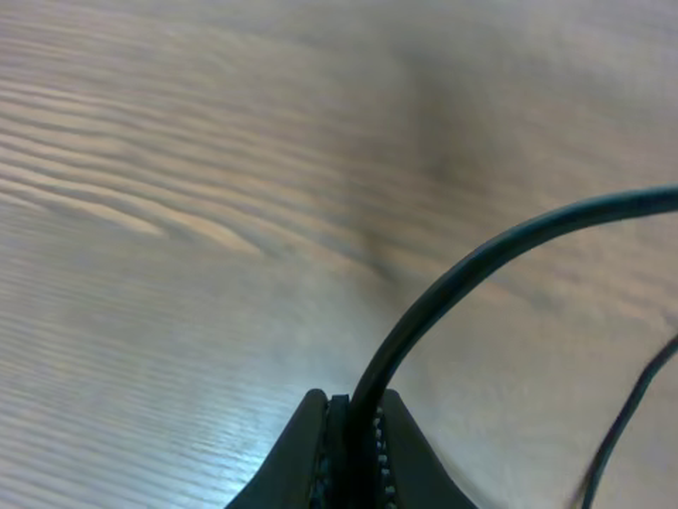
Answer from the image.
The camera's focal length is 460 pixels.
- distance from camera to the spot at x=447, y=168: 0.280 metres
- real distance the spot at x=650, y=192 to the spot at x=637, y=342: 0.091 metres
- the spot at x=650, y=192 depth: 0.272 metres
